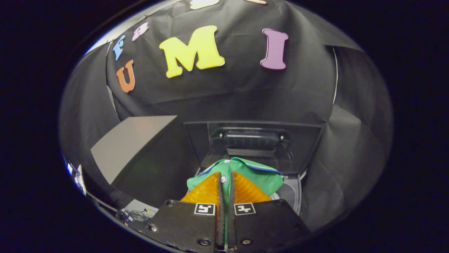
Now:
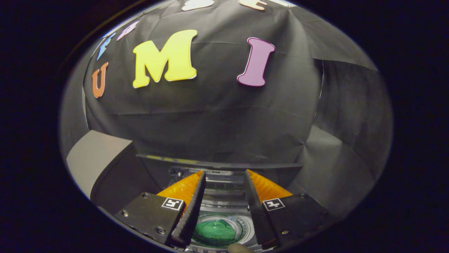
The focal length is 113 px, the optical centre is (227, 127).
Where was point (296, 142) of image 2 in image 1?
[319, 120]
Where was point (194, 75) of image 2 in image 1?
[223, 62]
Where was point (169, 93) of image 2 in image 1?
[201, 79]
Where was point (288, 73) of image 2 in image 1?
[303, 57]
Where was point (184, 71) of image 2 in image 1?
[213, 60]
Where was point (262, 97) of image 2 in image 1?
[284, 79]
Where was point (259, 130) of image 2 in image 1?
[285, 110]
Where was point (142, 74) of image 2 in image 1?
[175, 65]
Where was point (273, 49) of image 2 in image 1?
[287, 37]
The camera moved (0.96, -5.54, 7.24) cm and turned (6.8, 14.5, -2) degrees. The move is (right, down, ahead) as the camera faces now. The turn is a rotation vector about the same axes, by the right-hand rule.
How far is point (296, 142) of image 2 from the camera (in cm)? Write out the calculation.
Match in image 1: (319, 120)
Lens distortion: too large to triangulate
Depth by eye ≈ 53.8 cm
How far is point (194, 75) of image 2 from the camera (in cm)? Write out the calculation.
Match in image 1: (223, 62)
Lens distortion: too large to triangulate
Depth by eye ≈ 43.0 cm
